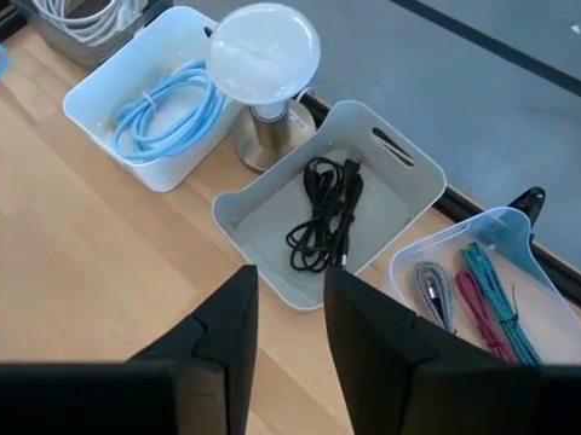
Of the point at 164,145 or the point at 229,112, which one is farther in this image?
the point at 229,112

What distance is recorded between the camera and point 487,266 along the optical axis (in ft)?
1.349

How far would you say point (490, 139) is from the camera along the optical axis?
150.2 centimetres

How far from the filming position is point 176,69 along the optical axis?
50.3 cm

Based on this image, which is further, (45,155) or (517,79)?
(517,79)

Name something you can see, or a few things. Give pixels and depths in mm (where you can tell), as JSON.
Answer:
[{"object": "white lamp", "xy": [262, 54], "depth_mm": 319}, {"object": "black cable", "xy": [326, 218]}]

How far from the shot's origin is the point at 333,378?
382mm

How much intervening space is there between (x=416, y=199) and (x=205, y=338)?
0.393 m

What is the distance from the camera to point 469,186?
56.19 inches

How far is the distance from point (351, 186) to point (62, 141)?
0.364 metres

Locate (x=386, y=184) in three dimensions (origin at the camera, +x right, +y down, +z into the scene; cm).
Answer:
(10.8, -3.8, 45.6)

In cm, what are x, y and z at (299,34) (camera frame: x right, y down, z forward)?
(0.7, -14.9, 32.1)

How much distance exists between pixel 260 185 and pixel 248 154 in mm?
59

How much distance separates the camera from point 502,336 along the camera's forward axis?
0.389 meters

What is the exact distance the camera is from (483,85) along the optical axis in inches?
62.78

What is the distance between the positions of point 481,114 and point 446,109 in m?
0.130

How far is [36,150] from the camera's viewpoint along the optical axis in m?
0.470
